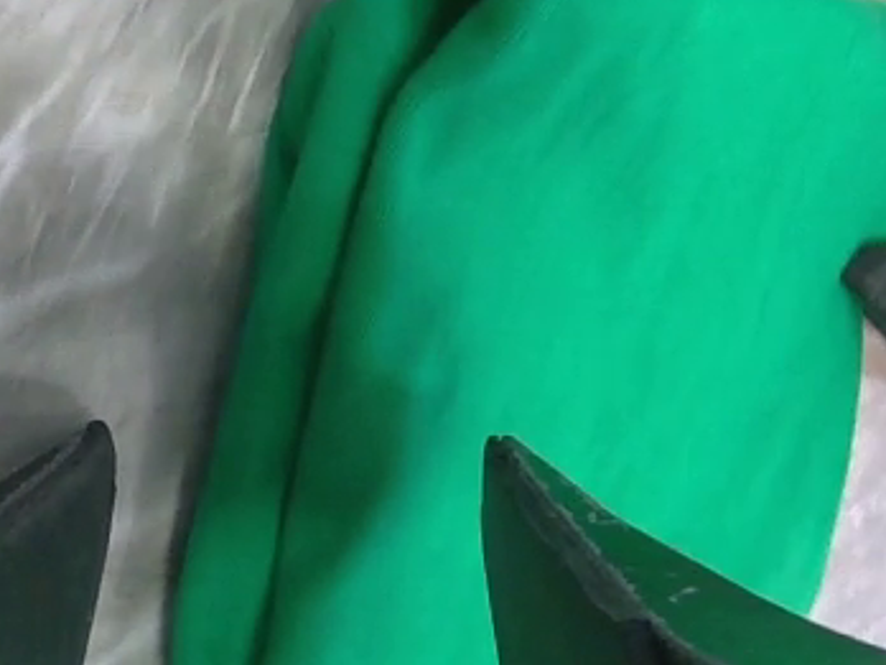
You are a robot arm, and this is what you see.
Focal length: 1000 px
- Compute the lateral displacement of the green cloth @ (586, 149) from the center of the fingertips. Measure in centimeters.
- right 4.9cm
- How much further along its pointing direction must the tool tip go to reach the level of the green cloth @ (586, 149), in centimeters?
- 5.2cm
